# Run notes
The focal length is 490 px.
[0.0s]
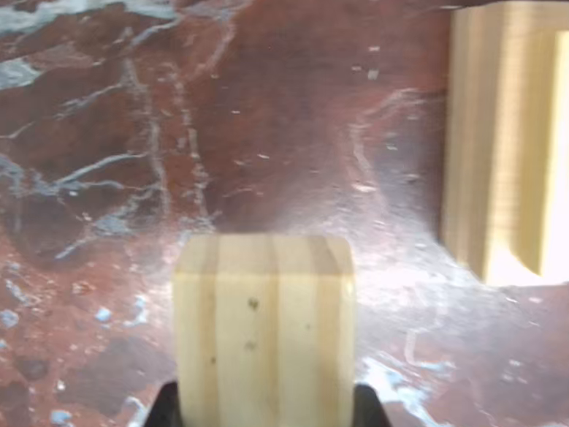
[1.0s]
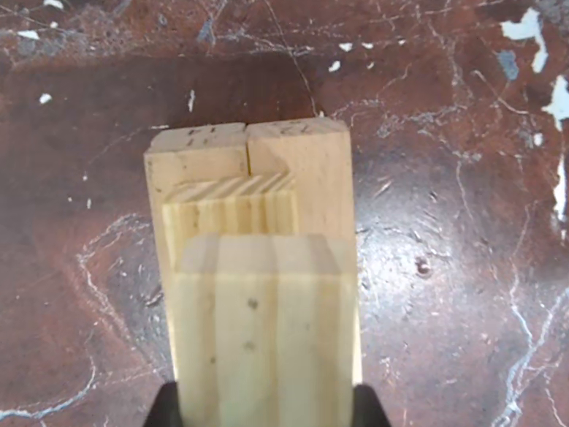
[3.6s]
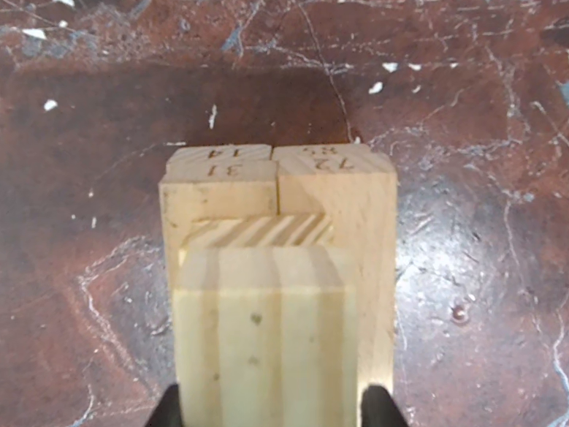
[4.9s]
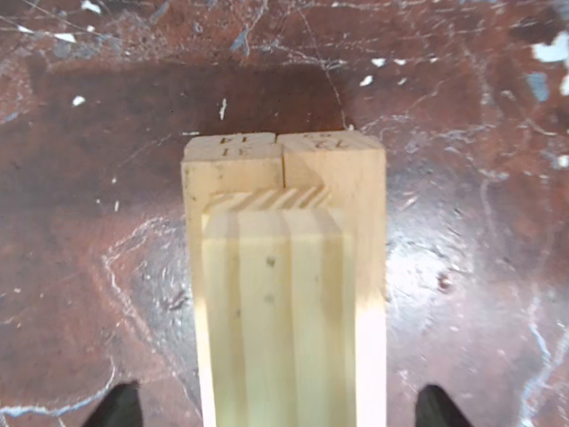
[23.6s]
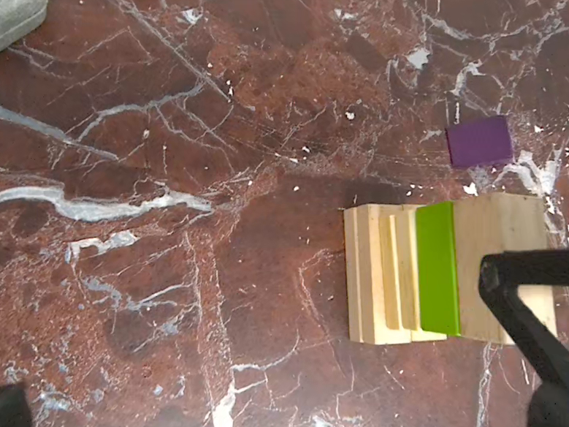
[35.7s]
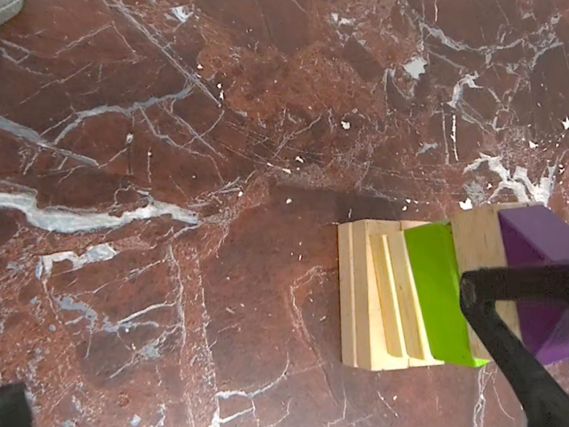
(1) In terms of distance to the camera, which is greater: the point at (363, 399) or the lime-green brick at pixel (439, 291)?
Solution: the point at (363, 399)
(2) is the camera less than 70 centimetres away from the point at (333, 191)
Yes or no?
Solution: yes
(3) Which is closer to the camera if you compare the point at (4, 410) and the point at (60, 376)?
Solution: the point at (4, 410)
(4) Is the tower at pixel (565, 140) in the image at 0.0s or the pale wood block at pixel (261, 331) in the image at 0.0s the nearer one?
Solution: the pale wood block
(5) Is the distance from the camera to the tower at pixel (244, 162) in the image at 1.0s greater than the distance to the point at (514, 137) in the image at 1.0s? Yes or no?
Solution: no
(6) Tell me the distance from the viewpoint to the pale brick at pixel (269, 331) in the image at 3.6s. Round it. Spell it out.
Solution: eight centimetres
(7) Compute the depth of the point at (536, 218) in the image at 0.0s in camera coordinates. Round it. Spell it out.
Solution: thirteen centimetres
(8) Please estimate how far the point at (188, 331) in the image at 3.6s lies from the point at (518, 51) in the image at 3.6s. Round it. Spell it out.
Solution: ten centimetres
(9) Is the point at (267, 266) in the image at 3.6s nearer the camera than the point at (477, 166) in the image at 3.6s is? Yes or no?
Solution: yes
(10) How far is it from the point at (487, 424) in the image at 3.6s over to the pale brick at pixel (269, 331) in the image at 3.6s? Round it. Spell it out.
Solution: eleven centimetres
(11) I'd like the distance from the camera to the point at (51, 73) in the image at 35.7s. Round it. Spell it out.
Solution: twenty-five centimetres
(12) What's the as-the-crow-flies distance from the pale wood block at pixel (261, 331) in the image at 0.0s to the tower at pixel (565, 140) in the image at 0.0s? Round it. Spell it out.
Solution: nine centimetres
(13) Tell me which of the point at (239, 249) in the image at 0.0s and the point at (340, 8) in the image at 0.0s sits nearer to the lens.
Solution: the point at (239, 249) in the image at 0.0s
